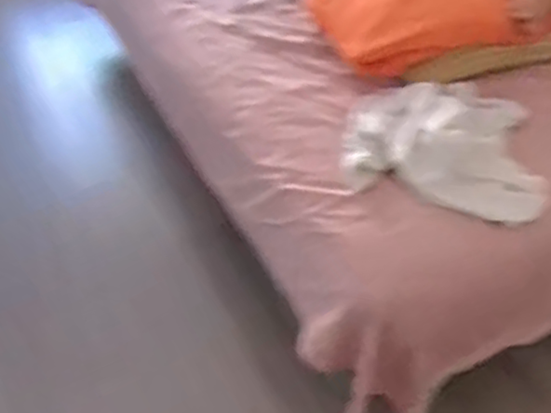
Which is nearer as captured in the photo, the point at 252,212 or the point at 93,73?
the point at 252,212

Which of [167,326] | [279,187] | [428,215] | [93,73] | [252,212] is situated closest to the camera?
[428,215]

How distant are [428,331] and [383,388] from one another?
0.480 ft

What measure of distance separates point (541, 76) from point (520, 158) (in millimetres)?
225

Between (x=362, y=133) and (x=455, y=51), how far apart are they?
0.242 m

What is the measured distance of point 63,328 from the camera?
1.526 meters

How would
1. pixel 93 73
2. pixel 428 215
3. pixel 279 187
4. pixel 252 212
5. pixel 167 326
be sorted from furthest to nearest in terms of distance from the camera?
pixel 93 73 → pixel 167 326 → pixel 252 212 → pixel 279 187 → pixel 428 215

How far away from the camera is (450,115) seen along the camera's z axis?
1190 millimetres

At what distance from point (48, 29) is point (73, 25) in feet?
0.273

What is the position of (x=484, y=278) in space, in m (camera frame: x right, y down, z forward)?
(0.338, 0.117, 1.130)

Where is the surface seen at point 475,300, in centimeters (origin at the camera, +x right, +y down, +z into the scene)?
(33.1, 15.7, 115.9)

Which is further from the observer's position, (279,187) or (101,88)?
(101,88)

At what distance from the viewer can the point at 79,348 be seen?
4.993ft

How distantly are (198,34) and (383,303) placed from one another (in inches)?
28.69

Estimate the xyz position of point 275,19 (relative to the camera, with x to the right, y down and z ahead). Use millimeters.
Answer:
(1, -392, 1466)

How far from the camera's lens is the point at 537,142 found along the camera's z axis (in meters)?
1.237

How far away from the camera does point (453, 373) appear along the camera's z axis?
1.306m

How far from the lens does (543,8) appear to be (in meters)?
1.324

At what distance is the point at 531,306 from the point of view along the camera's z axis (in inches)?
47.76

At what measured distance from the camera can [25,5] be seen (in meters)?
2.196

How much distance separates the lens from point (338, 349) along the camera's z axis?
1209 millimetres

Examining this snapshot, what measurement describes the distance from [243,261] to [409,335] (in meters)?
0.372

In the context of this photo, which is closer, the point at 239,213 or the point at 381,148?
the point at 381,148
